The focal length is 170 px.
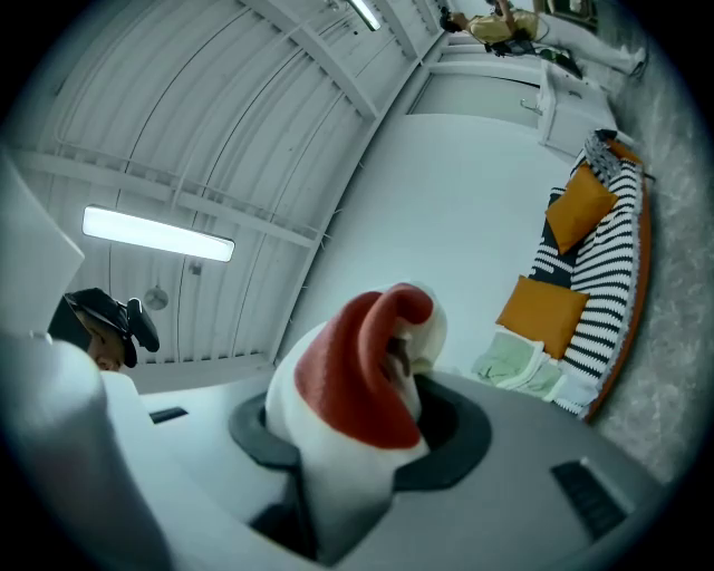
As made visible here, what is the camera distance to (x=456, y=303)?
1125 millimetres

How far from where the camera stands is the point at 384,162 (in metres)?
1.594

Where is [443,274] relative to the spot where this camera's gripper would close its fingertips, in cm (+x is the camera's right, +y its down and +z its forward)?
(66.7, -12.5, 109.4)

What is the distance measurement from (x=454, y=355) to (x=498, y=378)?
46.1 cm

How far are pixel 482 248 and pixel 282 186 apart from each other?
1.812 m

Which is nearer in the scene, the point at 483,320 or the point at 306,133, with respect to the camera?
the point at 483,320

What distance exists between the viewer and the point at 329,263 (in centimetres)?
189.1

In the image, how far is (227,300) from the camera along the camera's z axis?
1.488 metres

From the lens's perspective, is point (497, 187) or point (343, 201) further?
point (343, 201)

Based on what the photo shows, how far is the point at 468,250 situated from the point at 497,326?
1.906 feet

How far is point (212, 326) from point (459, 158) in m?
2.921

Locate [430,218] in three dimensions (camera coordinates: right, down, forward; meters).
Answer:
(0.610, -0.556, 1.289)

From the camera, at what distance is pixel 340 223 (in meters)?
1.855

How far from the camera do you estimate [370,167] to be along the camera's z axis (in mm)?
1690

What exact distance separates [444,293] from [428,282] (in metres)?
0.149

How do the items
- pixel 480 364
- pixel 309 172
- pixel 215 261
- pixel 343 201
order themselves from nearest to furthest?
1. pixel 480 364
2. pixel 215 261
3. pixel 309 172
4. pixel 343 201

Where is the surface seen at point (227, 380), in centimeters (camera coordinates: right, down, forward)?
(-154.8, 115.1, 154.0)

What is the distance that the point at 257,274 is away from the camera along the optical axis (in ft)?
5.422

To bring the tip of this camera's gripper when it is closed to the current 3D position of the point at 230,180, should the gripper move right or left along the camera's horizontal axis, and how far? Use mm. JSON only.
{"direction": "left", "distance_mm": 1039}

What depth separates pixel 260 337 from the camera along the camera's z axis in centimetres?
200.5

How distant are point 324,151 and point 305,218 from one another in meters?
0.768

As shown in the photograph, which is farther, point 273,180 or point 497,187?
point 273,180

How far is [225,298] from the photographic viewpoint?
147.3 centimetres

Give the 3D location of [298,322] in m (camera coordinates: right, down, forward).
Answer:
(-0.775, 0.510, 2.125)

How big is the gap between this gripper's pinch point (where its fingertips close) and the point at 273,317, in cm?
225.5

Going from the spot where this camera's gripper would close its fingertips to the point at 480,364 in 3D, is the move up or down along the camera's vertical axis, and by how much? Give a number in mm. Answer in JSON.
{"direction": "down", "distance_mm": 430}

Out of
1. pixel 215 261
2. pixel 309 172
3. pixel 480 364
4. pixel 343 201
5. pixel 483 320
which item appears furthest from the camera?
pixel 343 201
